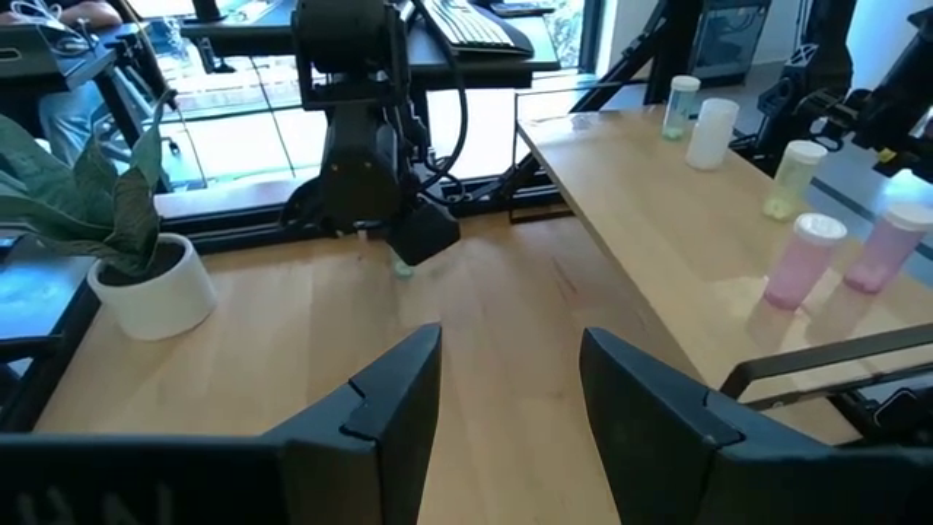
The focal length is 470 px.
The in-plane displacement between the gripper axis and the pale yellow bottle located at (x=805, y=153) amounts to 24.4 cm right and 1.5 cm up.
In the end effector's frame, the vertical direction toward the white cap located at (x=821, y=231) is down.
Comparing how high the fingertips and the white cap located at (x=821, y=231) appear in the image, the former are lower.
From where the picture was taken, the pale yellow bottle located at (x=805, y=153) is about 35.6 cm away.
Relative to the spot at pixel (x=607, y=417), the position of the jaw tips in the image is higher.
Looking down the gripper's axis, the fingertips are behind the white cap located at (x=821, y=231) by 17.5 cm.
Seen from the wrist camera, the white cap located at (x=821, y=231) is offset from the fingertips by 20.0 cm right.
